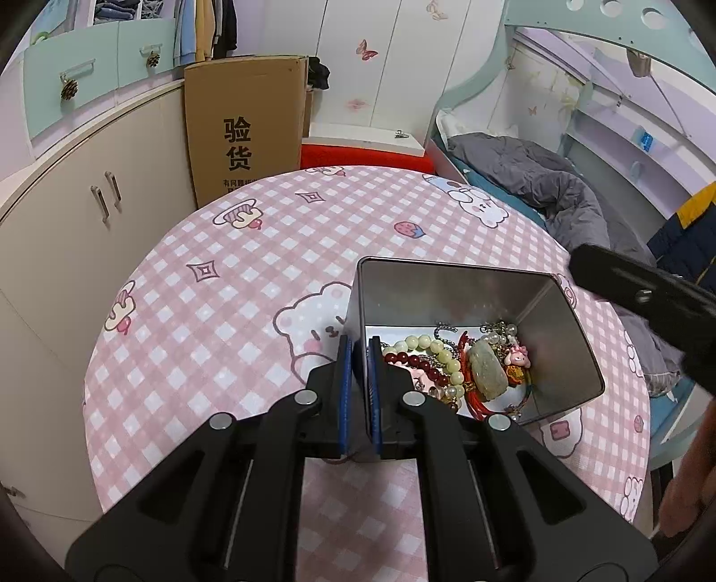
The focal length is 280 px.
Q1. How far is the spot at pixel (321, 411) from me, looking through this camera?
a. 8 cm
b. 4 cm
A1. a

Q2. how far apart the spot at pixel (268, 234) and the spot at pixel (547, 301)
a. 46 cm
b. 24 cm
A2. b

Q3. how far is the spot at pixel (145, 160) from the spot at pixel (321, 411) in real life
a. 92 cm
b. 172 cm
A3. a

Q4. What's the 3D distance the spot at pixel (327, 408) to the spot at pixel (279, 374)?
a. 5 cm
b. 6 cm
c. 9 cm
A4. c

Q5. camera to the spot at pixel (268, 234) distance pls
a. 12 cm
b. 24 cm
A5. b

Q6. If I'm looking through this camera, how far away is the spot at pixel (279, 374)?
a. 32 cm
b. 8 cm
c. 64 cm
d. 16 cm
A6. d

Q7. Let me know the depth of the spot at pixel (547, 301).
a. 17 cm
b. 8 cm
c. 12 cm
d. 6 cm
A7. a

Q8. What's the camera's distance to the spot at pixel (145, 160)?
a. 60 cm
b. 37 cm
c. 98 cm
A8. a

